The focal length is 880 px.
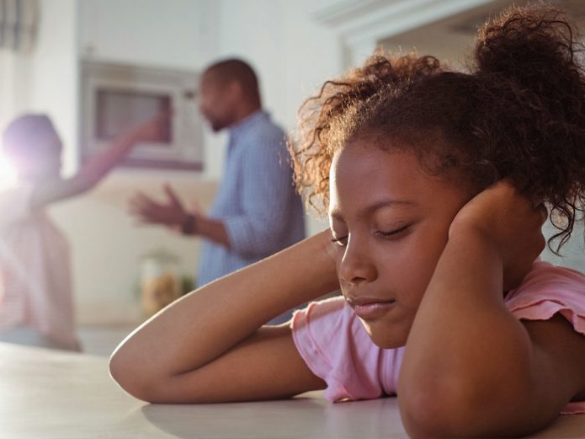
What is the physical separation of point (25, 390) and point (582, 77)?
0.70 m

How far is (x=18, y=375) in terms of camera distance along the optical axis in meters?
1.21

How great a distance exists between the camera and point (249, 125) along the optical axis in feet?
7.41

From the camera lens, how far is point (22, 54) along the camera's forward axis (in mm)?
4162

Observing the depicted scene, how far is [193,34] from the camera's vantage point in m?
4.18

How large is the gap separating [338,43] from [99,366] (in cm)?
203

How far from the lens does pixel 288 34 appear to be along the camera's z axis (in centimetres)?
363

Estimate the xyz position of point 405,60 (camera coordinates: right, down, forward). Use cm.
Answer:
(13, -18, 99)

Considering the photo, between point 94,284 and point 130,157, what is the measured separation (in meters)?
0.66

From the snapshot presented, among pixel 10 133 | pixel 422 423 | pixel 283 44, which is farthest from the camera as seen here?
pixel 283 44

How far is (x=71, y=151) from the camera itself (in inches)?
151

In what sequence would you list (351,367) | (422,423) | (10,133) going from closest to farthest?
(422,423) < (351,367) < (10,133)

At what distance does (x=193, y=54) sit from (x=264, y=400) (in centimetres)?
337

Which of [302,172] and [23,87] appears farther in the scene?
[23,87]

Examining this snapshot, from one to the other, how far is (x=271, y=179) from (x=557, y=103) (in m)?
1.40

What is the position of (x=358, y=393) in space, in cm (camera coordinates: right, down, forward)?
(7, 19, 94)

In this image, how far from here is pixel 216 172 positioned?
4204 millimetres

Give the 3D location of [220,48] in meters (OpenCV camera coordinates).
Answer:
(-0.35, -0.82, 4.25)

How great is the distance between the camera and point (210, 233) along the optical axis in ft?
7.00

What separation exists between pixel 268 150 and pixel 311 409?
136 centimetres

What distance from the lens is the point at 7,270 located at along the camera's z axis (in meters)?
2.58

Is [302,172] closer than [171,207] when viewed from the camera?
Yes

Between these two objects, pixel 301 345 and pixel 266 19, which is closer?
pixel 301 345
